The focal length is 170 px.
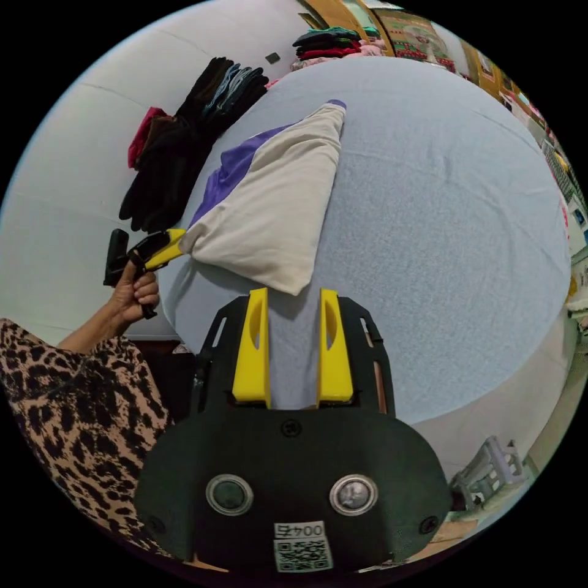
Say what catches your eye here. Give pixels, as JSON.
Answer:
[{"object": "shirt", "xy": [269, 196]}]

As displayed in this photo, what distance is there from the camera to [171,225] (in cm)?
63.9

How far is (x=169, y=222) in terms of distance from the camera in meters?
0.619
